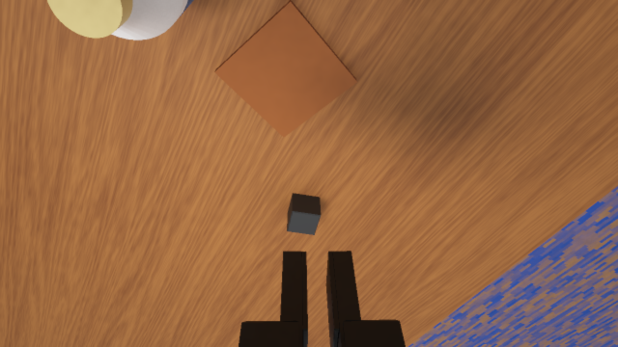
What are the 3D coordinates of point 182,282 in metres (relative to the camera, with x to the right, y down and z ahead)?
(-0.163, 0.142, 0.501)

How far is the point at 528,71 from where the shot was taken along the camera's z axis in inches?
13.08

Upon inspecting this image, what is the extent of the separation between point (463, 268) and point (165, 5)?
45.2 cm

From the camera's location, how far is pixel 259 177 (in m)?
0.40

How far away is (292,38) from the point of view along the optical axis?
30.4 centimetres

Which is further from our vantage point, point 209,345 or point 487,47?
point 209,345

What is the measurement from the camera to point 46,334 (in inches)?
22.41

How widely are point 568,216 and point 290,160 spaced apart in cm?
32.5

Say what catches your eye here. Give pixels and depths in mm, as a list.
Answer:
- tile (286, 70): 321 mm
- block (303, 214): 389 mm

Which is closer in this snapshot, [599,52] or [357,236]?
[599,52]

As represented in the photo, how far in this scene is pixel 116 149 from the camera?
14.68 inches

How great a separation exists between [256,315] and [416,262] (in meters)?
0.24

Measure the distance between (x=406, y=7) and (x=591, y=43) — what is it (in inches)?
6.32

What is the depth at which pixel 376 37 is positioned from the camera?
1.022ft

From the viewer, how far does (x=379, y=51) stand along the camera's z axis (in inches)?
12.55

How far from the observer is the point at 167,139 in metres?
0.37

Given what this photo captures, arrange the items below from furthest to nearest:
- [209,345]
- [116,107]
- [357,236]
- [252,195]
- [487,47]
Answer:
[209,345]
[357,236]
[252,195]
[116,107]
[487,47]

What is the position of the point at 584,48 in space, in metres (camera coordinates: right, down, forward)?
(0.229, -0.104, 0.321)
